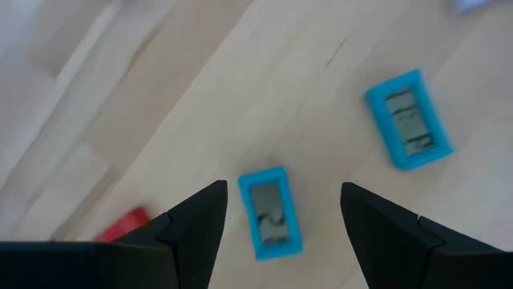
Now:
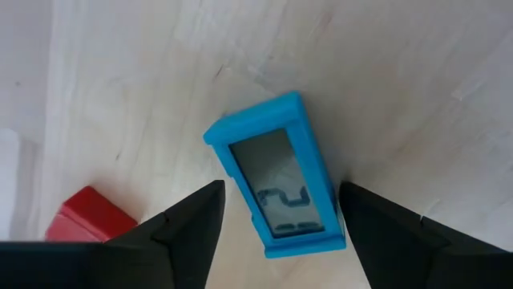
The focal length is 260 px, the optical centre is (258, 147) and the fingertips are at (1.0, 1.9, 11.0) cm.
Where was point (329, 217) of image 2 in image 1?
[294, 233]
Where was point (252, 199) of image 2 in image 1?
[253, 220]
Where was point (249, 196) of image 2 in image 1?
[252, 218]
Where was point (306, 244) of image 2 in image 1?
[280, 250]
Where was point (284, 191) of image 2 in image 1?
[272, 216]
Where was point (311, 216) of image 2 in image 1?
[284, 232]
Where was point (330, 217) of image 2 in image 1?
[295, 234]
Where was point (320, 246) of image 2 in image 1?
[287, 251]
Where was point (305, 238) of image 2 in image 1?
[281, 244]
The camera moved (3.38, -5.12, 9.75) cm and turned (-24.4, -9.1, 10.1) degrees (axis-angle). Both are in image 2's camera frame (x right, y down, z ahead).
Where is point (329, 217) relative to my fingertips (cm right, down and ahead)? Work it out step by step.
Same point in image 1: (294, 233)
Lens distortion: small
With the camera's turn undone = (294, 233) rotated by (24.4, 9.1, -10.1) degrees = (340, 109)
Parallax in y = 109 - 217 = -108 px
Pixels from centre = 109 - 147 = -38 px
Depth = (focal length * move down - pixels from centre * move ahead) / parallax = (260 * (-5.12) - (-38) * 9.75) / (-108) = (-1331.2 - (-370.5)) / (-108) = -960.7 / (-108) = 8.9 cm
Right of the camera = (x - centre x) * depth / focal length = (329 - 258) * 8.9 / 260 = 2.4 cm
Down from the camera = (y - centre y) * depth / focal length = (217 - 147) * 8.9 / 260 = 2.4 cm
Offset = (right, down, depth) - fingertips = (2.4, 2.4, 8.9) - (1.0, 1.9, 11.0) = (1.4, 0.5, -2.1) cm
Is that point where the fingertips would close? yes
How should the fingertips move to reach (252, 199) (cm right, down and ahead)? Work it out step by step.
Same point in image 1: (253, 220)
Lens distortion: small
With the camera's turn undone = (253, 220) rotated by (24.4, 9.1, -10.1) degrees = (298, 104)
Parallax in y = 104 - 199 = -95 px
Pixels from centre = 104 - 147 = -43 px
Depth = (focal length * move down - pixels from centre * move ahead) / parallax = (260 * (-5.12) - (-43) * 9.75) / (-95) = (-1331.2 - (-419.25)) / (-95) = -911.95 / (-95) = 9.6 cm
Right of the camera = (x - centre x) * depth / focal length = (252 - 258) * 9.6 / 260 = -0.2 cm
Down from the camera = (y - centre y) * depth / focal length = (199 - 147) * 9.6 / 260 = 1.9 cm
Offset = (right, down, depth) - fingertips = (-0.2, 1.9, 9.6) - (1.0, 1.9, 11.0) = (-1.2, 0.0, -1.4) cm
Is that point where the fingertips would close? yes
